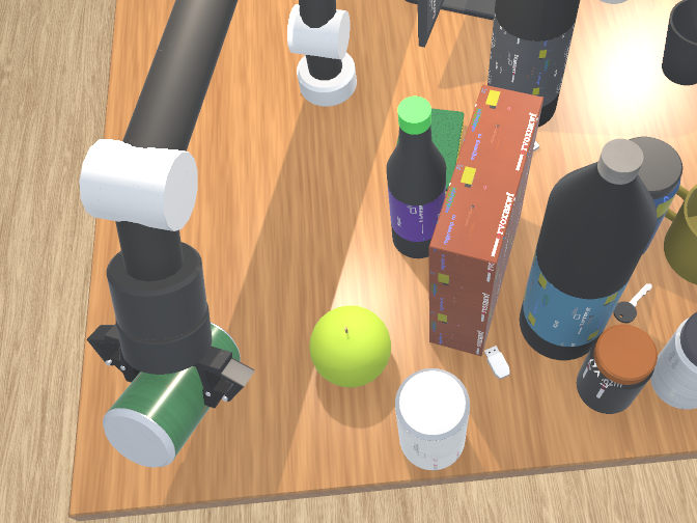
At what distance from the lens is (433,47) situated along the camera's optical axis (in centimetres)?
103.5

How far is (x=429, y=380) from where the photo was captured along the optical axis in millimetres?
700

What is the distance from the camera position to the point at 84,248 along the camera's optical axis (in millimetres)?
1851

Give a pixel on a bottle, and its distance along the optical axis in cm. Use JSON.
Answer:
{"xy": [586, 252], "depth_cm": 61.9}

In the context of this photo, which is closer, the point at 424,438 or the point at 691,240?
the point at 424,438

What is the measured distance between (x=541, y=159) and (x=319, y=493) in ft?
1.52

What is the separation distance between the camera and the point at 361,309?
801 millimetres

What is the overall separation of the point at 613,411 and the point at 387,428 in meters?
0.23

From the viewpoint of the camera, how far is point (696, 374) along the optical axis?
0.70 meters

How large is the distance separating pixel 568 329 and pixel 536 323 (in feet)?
0.13

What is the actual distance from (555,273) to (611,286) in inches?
1.91

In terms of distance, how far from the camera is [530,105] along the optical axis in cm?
71.2

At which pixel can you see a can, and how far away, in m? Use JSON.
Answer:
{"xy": [161, 411], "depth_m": 0.634}

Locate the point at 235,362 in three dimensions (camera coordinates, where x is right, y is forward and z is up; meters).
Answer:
(-0.092, 0.650, -0.083)

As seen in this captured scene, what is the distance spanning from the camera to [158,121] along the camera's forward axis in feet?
1.82

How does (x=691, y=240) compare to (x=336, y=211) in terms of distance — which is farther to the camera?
(x=336, y=211)

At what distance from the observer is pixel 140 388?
2.123 feet

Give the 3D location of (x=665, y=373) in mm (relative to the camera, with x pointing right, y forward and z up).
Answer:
(307, 753, -108)
